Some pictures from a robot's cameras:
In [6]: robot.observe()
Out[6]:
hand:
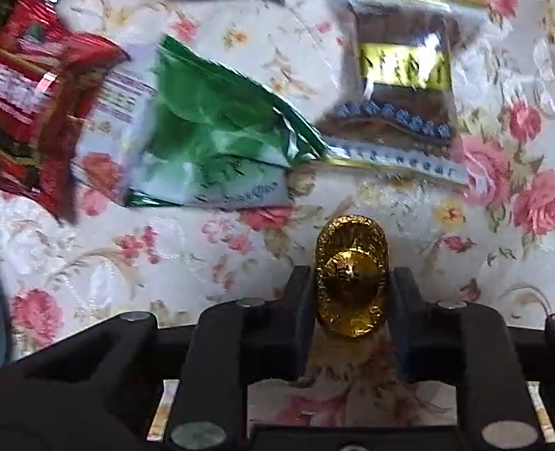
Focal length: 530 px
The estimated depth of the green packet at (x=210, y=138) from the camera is 17.2 cm.
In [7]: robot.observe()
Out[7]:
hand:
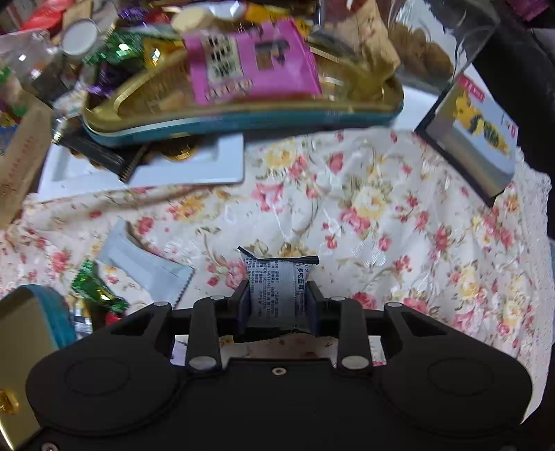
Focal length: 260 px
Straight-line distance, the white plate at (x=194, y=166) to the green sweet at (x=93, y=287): 13.3 cm.
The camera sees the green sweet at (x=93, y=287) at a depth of 16.7 cm.
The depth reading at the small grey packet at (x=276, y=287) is 14.5 cm.
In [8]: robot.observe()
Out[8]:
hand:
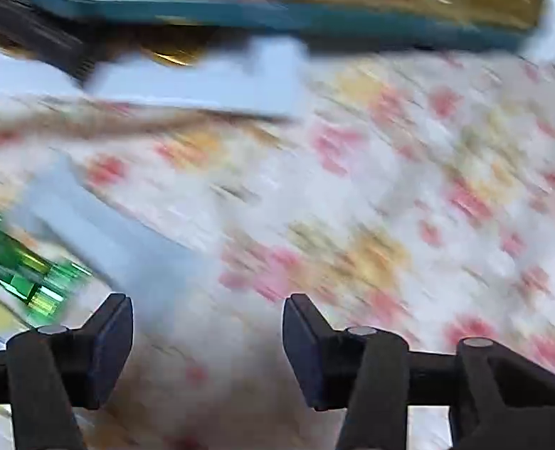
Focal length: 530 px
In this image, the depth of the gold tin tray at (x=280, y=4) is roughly 22.2 cm.
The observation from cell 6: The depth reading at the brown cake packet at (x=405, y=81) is 16.5 cm.
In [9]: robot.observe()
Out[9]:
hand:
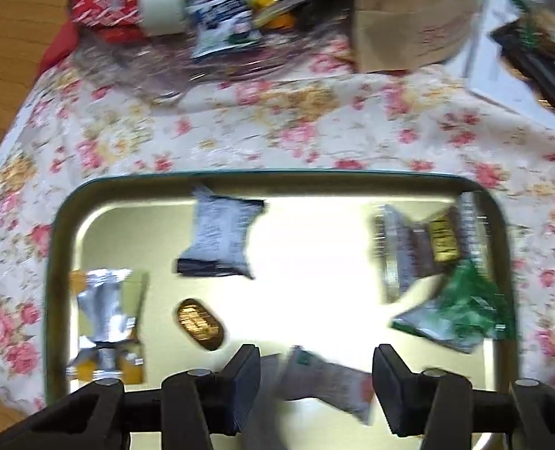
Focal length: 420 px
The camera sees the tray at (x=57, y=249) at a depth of 25.5 cm.
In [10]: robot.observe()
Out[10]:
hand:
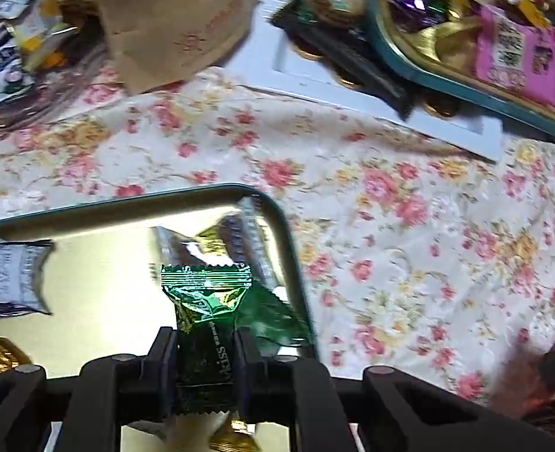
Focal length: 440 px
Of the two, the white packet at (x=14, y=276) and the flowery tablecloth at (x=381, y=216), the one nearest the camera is the white packet.
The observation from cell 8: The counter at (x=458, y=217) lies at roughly 25.2 cm from the camera.
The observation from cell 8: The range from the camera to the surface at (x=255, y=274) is 23.2 cm.
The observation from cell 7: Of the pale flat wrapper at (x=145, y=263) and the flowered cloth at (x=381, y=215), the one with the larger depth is the flowered cloth.
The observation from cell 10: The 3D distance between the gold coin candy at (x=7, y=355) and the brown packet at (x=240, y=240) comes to 17.5 cm.
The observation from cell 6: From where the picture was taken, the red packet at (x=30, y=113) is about 17.3 cm away.
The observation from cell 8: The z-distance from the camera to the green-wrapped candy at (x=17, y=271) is 21.1 cm.
